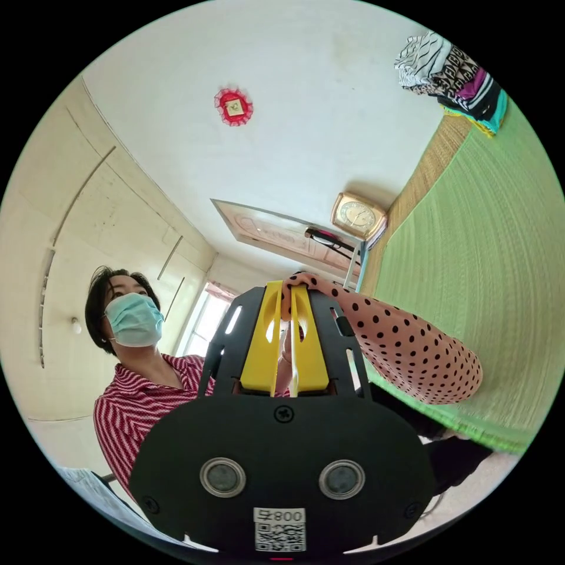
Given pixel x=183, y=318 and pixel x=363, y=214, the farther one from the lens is pixel x=183, y=318.
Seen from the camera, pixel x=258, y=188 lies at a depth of 132 centimeters.
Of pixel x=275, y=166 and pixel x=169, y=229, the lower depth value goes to pixel x=275, y=166.
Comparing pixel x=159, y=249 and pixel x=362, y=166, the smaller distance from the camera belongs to pixel x=362, y=166.
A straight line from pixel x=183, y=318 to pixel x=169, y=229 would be 202 centimeters long.
